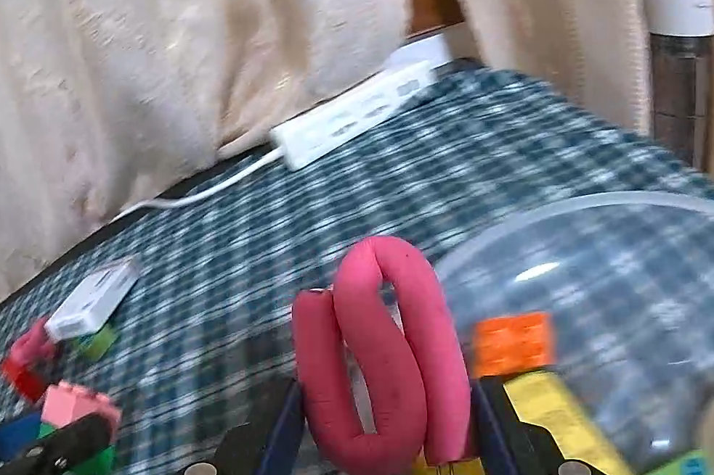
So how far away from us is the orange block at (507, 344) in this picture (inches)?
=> About 7.3 inches from the camera.
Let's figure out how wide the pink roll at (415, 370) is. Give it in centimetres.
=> Best guess: 4.4 centimetres.
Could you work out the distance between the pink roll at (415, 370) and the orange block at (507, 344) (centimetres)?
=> Estimated: 8.5 centimetres.
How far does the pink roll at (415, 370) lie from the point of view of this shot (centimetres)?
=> The pink roll at (415, 370) sits about 11.2 centimetres away.
